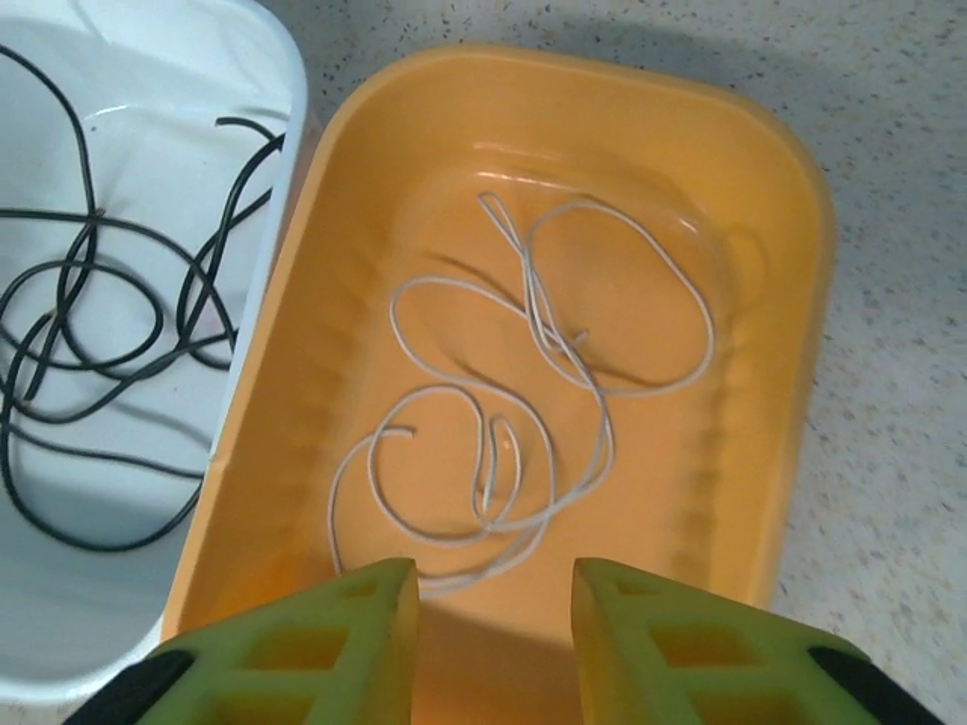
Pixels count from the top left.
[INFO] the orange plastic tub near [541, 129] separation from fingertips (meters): 0.17
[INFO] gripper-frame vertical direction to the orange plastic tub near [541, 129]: up
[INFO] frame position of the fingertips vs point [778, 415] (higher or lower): lower
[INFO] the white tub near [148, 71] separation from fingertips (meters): 0.27
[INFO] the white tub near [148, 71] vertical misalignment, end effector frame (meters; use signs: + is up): 0.08
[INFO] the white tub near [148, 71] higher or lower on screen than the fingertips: higher
